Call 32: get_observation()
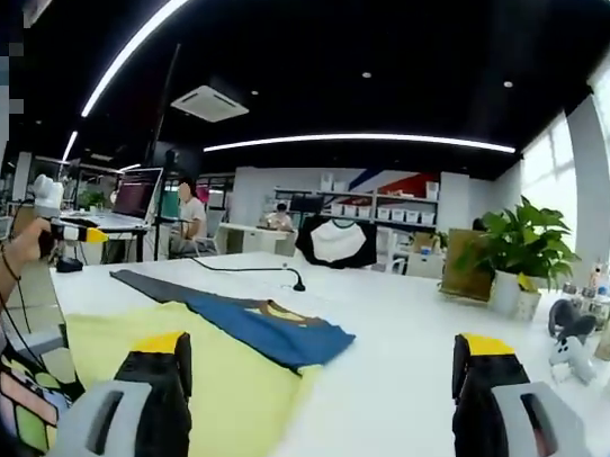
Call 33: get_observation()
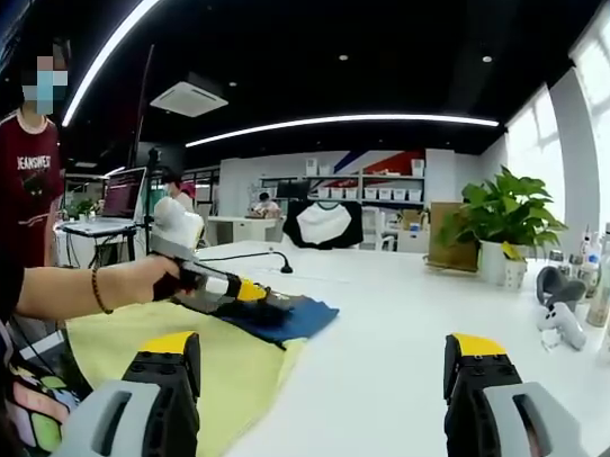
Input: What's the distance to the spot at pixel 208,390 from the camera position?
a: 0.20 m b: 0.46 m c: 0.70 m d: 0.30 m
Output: a
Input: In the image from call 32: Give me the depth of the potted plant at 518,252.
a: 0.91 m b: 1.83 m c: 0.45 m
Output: c
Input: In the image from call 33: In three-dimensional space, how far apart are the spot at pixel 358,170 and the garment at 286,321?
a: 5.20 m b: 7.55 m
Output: a
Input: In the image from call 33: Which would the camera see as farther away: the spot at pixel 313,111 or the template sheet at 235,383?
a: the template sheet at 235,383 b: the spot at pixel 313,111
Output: b
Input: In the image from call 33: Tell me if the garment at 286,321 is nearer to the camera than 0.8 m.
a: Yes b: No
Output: a
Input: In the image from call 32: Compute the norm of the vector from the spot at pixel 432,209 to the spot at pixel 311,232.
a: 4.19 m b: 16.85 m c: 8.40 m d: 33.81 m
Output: a
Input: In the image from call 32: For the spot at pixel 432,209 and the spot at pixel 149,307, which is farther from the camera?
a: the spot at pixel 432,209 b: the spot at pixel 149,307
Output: a
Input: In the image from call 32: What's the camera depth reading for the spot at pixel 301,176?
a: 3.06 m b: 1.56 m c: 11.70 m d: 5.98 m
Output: d
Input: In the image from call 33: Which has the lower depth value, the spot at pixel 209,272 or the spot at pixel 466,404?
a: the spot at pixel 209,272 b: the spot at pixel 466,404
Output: b
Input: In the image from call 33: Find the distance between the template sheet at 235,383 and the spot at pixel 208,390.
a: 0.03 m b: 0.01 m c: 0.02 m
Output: a
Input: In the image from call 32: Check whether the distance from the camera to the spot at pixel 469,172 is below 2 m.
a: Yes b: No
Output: b
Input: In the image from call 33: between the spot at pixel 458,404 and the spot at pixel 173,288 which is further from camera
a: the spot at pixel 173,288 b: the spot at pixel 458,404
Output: a
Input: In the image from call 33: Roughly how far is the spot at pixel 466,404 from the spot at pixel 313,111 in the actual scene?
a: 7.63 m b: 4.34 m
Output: b
